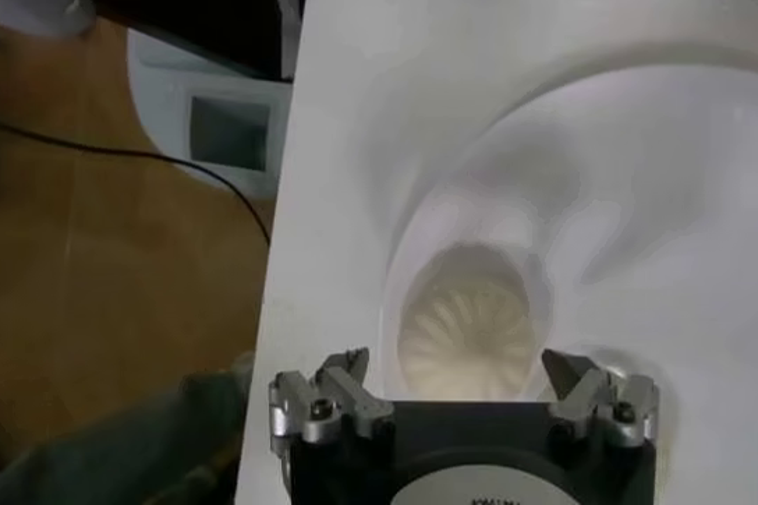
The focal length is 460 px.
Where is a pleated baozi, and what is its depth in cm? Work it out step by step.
Location: (466, 325)
Endpoints: (399, 338), (532, 338)
Size in the image = 532 - 399 = 133 px
True size ≈ 7.2 cm
Distance from the camera = focal length × true size / size in the image = 460 × 7.2 / 133 = 24.9 cm
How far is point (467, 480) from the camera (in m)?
0.123
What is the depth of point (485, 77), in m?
0.282
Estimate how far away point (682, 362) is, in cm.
26.3
